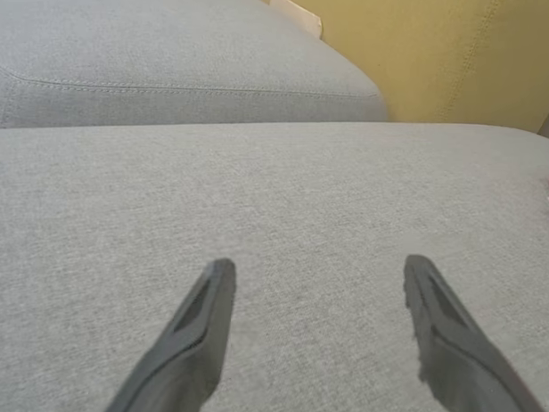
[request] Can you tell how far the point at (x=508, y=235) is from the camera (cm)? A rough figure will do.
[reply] 29
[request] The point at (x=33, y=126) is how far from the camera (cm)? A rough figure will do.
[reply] 48
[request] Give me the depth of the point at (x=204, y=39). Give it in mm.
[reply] 614
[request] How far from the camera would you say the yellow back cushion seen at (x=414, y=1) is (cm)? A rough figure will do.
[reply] 70
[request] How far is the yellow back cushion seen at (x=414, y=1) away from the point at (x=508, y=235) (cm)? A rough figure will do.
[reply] 55
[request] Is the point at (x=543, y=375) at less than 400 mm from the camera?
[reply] yes
